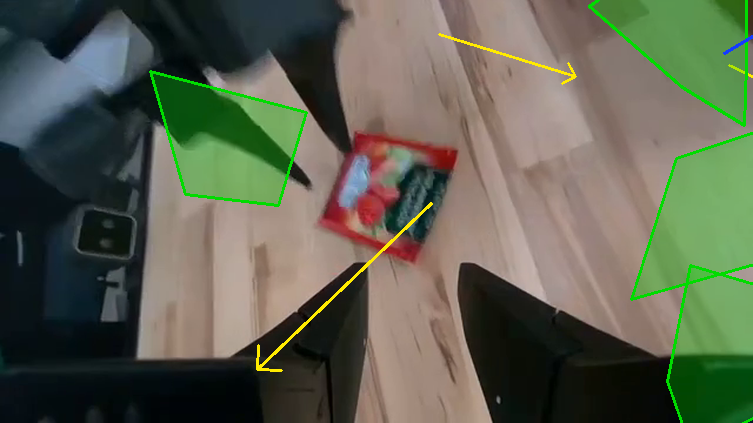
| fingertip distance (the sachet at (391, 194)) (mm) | 112 |
